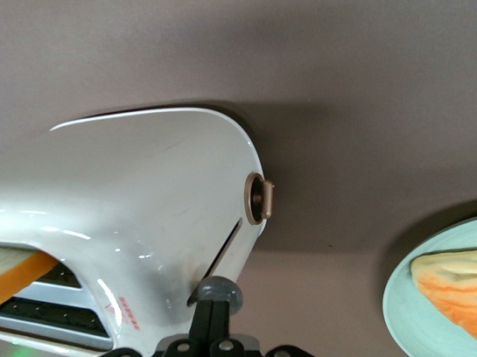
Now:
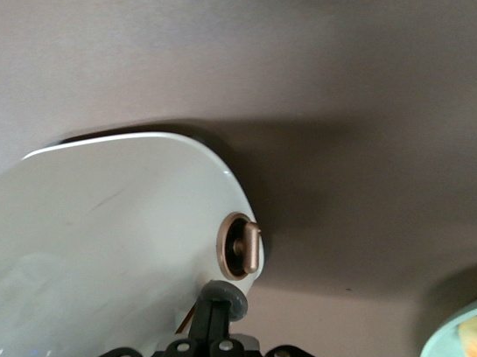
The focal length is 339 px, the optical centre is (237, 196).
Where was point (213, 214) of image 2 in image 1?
[243, 169]
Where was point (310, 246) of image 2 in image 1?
[302, 209]
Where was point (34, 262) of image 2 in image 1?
[135, 176]
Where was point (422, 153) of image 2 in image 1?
[392, 131]
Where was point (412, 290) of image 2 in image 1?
[378, 242]
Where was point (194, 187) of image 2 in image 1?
[230, 146]
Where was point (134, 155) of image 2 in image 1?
[180, 121]
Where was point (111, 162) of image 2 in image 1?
[162, 124]
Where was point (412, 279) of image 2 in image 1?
[379, 232]
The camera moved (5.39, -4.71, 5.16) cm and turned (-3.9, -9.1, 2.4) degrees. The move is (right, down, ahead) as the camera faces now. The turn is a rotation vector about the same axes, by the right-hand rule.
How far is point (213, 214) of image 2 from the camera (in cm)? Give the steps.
In image 1: (243, 169)
Lens distortion: small
With the camera's turn undone = (243, 169) rotated by (3.9, 9.1, -2.4) degrees = (296, 144)
Parallax in x = 296 − 213 = 83 px
Pixels from centre = 296 − 237 = 59 px
Depth = (focal length × move right − pixels from centre × move ahead) ÷ parallax = (339 × 5.39 − 59 × 5.16) ÷ 83 = (1827.21 − 304.44) ÷ 83 = 1522.77 ÷ 83 = 18.3 cm
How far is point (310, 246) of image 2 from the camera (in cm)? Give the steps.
In image 1: (302, 209)
Lens distortion: small
With the camera's turn undone = (302, 209) rotated by (3.9, 9.1, -2.4) degrees = (360, 182)
Parallax in y = 182 − 246 = -64 px
Pixels from centre = 182 − 196 = -14 px
Depth = (focal length × move down − pixels from centre × move ahead) ÷ parallax = (339 × (-4.71) − (-14) × 5.16) ÷ (-64) = (-1596.69 − (-72.24)) ÷ (-64) = -1524.45 ÷ (-64) = 23.8 cm
